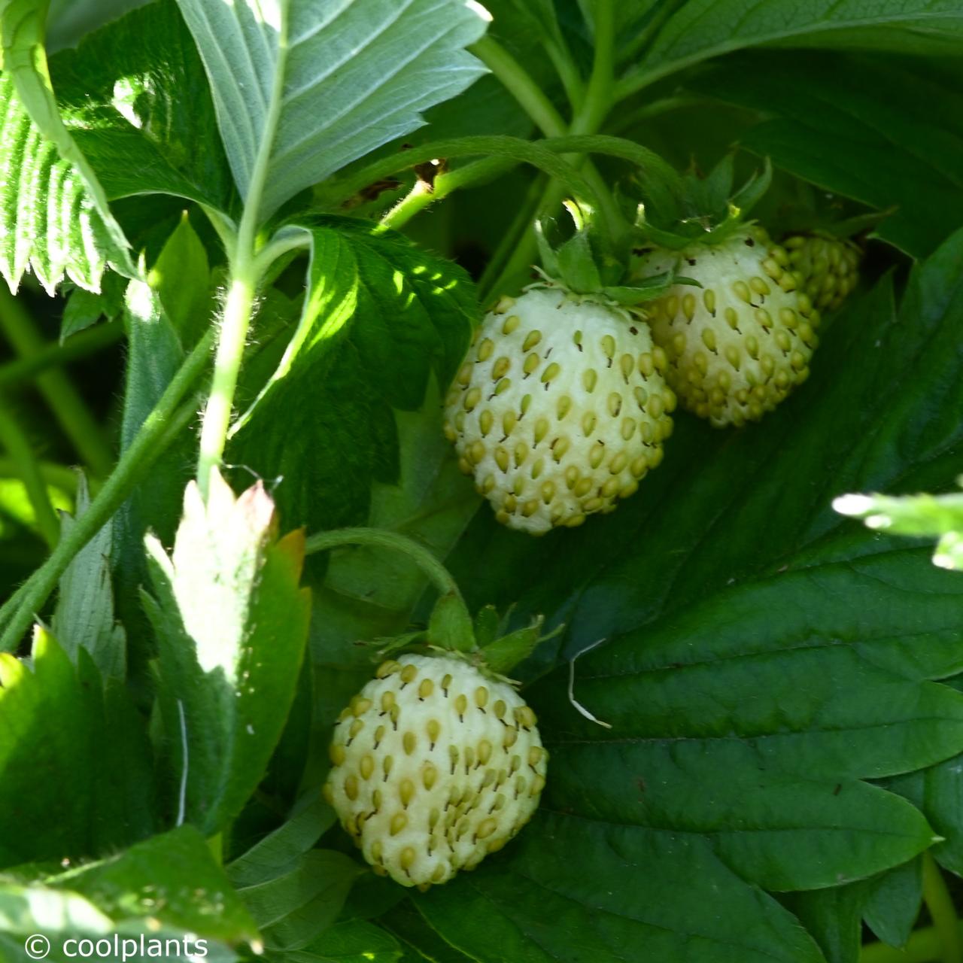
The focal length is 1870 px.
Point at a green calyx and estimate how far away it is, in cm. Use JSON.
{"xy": [596, 263], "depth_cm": 15.3}
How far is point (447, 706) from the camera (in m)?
0.144
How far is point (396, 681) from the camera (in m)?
0.146
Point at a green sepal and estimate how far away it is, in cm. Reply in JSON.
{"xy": [451, 625], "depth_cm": 14.8}
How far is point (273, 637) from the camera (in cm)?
12.9
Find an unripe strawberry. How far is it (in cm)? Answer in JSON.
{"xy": [559, 408], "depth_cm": 15.0}
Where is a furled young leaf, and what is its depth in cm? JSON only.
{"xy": [226, 646], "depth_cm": 12.9}
